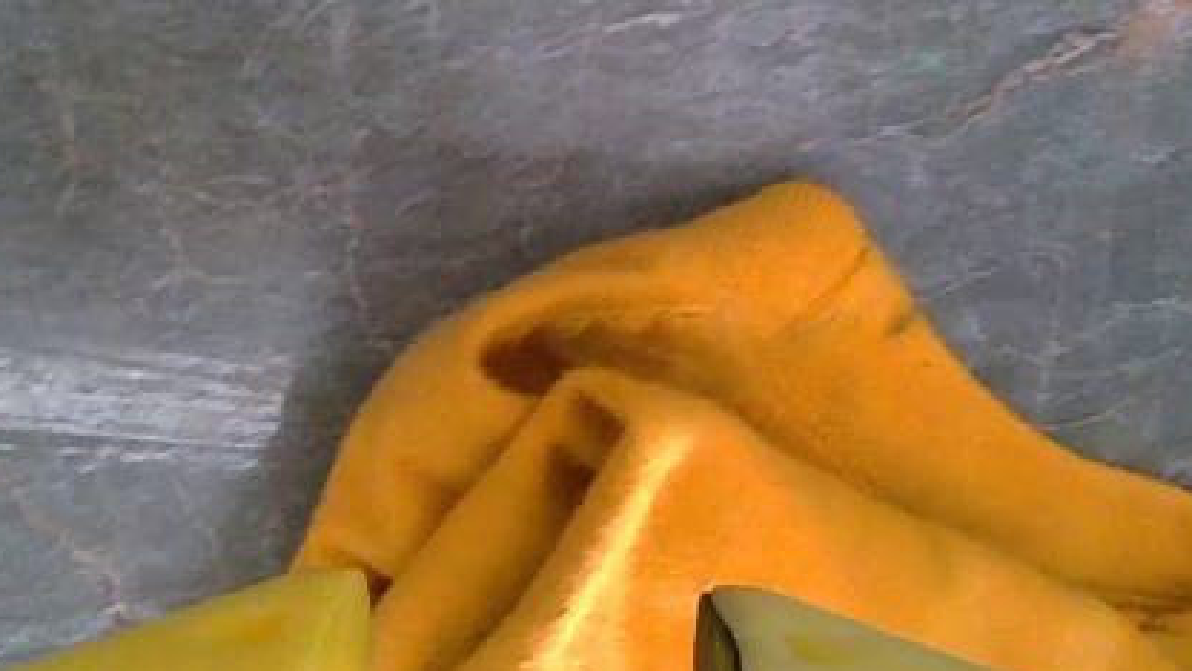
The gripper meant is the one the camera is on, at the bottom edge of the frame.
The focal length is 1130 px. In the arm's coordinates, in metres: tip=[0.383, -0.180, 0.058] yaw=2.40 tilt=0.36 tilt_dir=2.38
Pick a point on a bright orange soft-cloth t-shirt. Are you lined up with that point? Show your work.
Bright orange soft-cloth t-shirt: pixel (938, 523)
Spot straight below the gripper: (426, 432)
Error right in the image ≈ 0.069 m
Error up in the image ≈ -0.033 m
Image right, in the arm's axes = (cos(yaw), sin(yaw)) = (cos(2.40), sin(2.40)) = (-0.737, 0.675)
Image up, in the arm's axes = (-sin(yaw), cos(yaw)) = (-0.675, -0.737)
Move = error right × image right + error up × image up = 0.069 × (-0.737, 0.675) + (-0.033) × (-0.675, -0.737) = (-0.029, 0.071) m
New position = tip + move = (0.383, -0.180) + (-0.029, 0.071) = (0.354, -0.109) m
Distance to move = √((-0.029)² + 0.071²) = 0.077 m
Lined up (within 0.02 m)? 0.077 ≥ 0.02, so no
